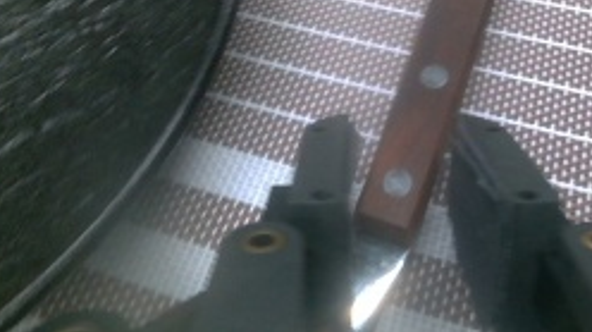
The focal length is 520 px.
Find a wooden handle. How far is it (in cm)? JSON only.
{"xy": [438, 68], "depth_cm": 9.8}
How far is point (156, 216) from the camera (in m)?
0.110
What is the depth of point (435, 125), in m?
0.093
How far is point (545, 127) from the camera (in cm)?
11.8
